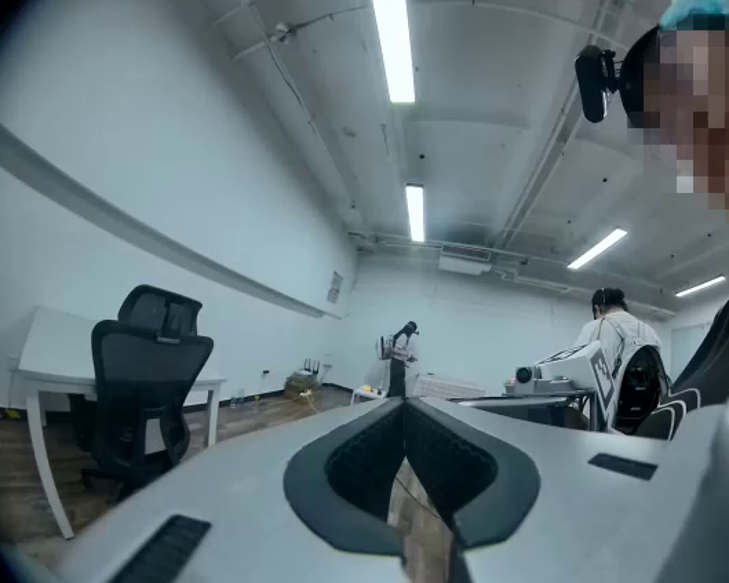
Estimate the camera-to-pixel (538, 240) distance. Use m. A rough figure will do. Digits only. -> 2.6
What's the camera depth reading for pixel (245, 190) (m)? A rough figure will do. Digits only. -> 1.7
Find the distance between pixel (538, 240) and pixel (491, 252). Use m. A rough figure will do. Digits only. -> 0.9
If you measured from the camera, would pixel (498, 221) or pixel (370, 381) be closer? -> pixel (498, 221)
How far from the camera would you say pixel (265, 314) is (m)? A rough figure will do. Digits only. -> 2.3
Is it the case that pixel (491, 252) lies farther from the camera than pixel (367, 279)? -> no
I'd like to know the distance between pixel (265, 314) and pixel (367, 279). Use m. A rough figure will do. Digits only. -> 2.1
